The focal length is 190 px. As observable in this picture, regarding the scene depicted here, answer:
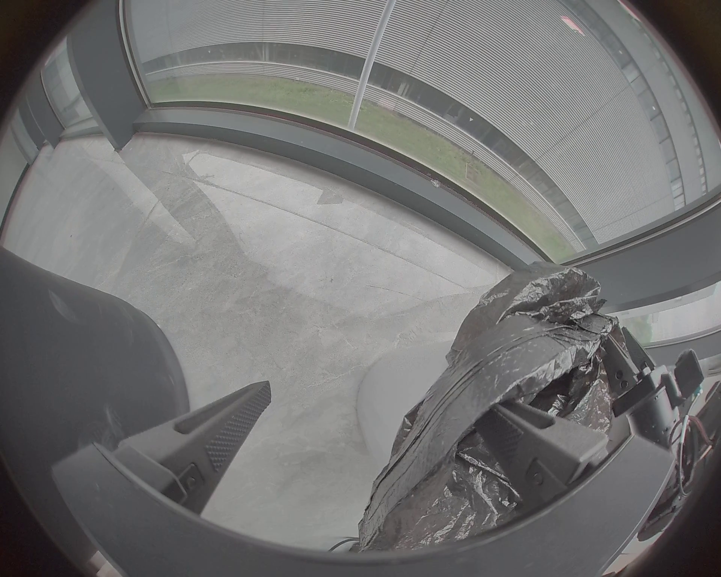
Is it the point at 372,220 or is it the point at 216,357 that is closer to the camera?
the point at 216,357

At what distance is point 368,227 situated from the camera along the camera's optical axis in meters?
0.359

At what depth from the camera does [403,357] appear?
32.7 cm

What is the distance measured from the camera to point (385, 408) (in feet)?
0.983

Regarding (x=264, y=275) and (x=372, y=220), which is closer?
(x=264, y=275)

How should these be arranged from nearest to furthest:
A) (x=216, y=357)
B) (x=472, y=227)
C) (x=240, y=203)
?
(x=216, y=357), (x=240, y=203), (x=472, y=227)

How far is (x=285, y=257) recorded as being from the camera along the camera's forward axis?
31.1 cm

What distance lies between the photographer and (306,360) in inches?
11.32

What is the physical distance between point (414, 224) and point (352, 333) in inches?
9.92

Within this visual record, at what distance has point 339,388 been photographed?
291 mm

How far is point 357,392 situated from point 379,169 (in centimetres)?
40.3

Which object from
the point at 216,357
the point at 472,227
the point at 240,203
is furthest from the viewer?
the point at 472,227

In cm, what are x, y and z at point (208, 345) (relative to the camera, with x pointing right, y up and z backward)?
(-23.9, -8.7, -25.3)

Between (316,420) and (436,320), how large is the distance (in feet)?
0.903

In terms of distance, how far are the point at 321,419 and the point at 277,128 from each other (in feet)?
1.800

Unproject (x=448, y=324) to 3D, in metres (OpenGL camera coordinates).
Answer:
(0.172, -0.068, -0.364)

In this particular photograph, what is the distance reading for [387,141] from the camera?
13.47 inches

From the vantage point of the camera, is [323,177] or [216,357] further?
[323,177]

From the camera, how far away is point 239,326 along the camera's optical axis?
0.891 ft

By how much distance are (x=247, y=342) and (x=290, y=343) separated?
0.223ft

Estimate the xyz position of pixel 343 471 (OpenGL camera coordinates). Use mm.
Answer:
(-30, -310, -260)

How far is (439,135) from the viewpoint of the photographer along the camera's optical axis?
297 mm

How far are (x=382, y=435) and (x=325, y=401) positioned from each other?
120 mm
